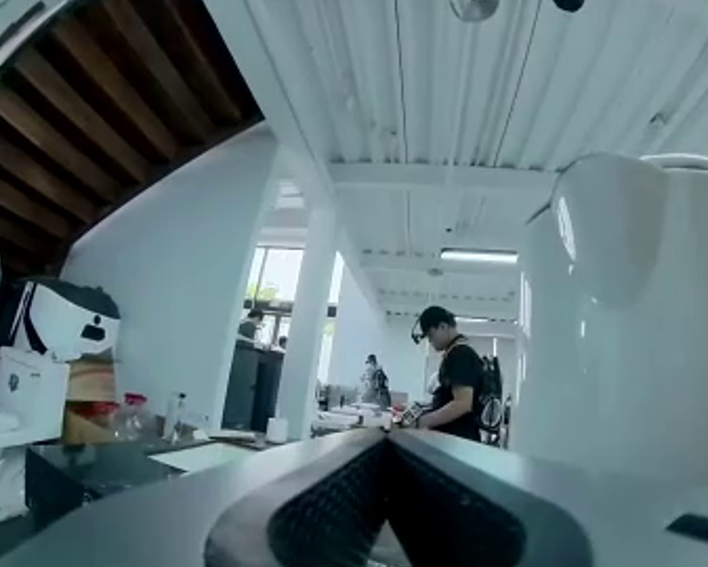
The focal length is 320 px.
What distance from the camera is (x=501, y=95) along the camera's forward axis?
5.807ft

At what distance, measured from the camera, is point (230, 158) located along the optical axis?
221.9 cm

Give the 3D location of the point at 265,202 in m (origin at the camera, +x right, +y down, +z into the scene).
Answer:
(-0.605, -0.545, 2.093)

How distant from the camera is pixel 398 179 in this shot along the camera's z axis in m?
2.586

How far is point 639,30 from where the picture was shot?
1.043 metres

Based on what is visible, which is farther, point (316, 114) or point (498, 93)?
point (316, 114)

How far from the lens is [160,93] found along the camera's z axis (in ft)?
5.511

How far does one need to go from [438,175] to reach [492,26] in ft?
4.216

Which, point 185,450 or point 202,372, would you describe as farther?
point 202,372

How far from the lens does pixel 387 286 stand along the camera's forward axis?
14.709ft

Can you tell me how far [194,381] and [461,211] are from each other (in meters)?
2.834

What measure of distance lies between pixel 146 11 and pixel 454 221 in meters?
3.227

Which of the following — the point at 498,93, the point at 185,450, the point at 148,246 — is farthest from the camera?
the point at 148,246

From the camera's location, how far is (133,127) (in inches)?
69.85

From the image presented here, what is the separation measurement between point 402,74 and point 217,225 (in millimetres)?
1563

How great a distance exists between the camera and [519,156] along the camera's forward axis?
2.265 metres

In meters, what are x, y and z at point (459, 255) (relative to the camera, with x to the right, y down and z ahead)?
(1.126, -0.302, 3.278)

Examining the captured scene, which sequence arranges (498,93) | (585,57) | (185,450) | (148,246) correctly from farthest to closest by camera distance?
(148,246) → (498,93) → (585,57) → (185,450)

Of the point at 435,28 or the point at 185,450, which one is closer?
the point at 185,450

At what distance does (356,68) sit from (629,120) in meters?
1.982

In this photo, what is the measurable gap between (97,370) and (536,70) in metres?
3.042

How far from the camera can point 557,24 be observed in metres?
1.208

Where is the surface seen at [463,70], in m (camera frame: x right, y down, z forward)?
(0.655, -1.317, 1.645)
